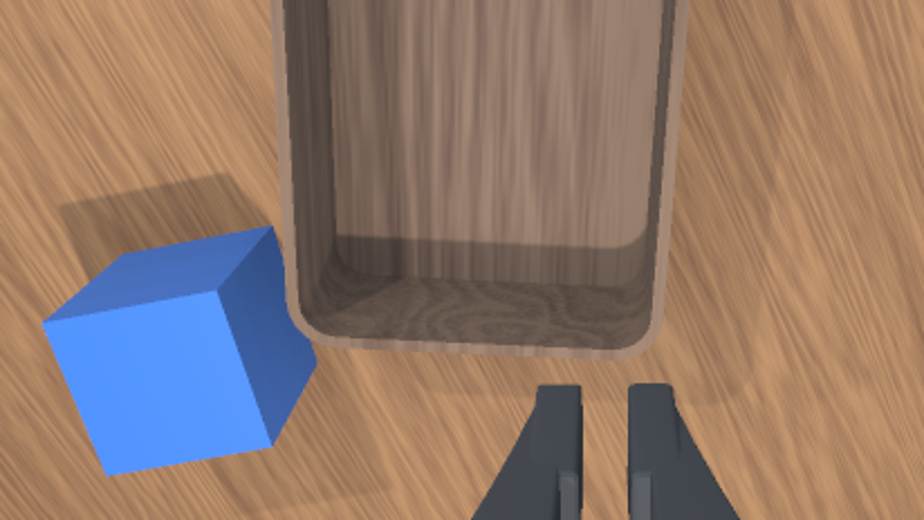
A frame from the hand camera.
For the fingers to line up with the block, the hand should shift 136 millimeters to the left.
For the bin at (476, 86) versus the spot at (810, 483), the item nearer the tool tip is the bin.
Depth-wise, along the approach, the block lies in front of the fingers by 157 millimeters.
